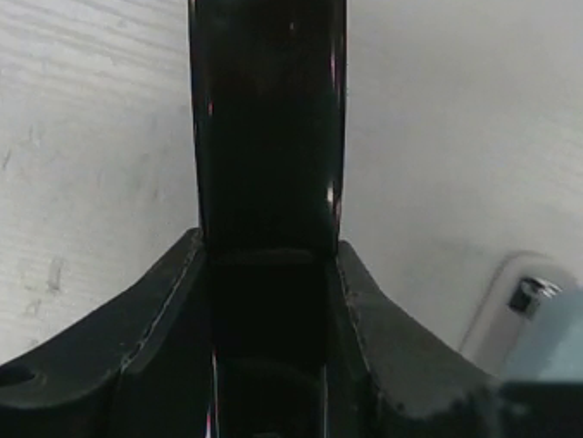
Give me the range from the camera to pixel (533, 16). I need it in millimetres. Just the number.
222
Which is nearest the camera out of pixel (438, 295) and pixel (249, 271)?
pixel (249, 271)
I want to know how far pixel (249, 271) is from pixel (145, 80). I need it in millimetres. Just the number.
107
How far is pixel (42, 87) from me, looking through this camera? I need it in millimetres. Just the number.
213
